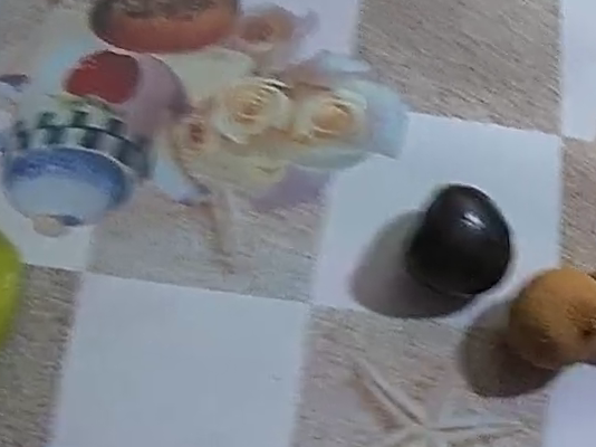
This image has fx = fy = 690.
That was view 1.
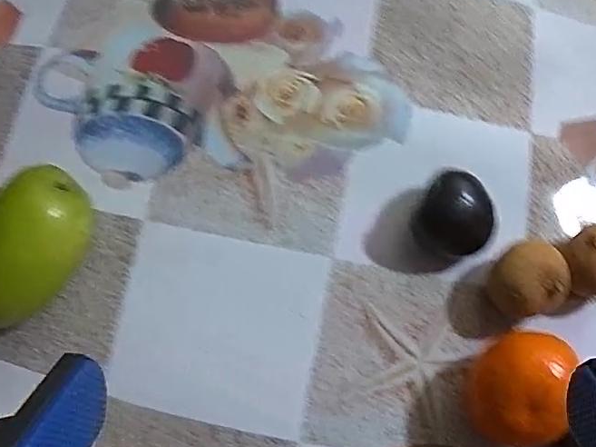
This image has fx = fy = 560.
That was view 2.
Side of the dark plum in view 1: right.
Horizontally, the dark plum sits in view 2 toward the right.
